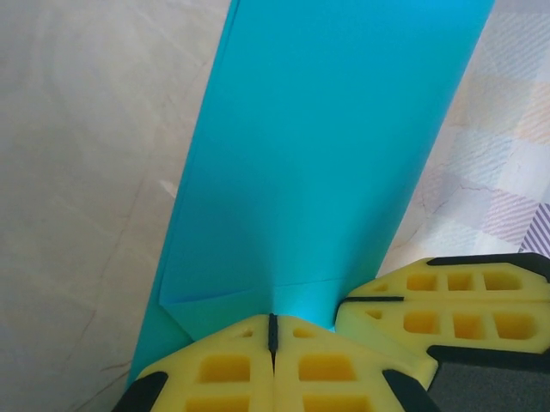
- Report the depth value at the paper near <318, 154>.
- It's roughly 8.3 cm from the lens.
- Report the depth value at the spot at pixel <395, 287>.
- It's roughly 11.9 cm from the lens.
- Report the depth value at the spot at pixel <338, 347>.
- It's roughly 7.1 cm from the lens.
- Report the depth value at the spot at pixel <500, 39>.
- It's roughly 13.7 cm from the lens.
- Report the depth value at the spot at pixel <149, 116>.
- It's roughly 5.0 cm from the lens.
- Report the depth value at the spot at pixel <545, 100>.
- It's roughly 24.4 cm from the lens.
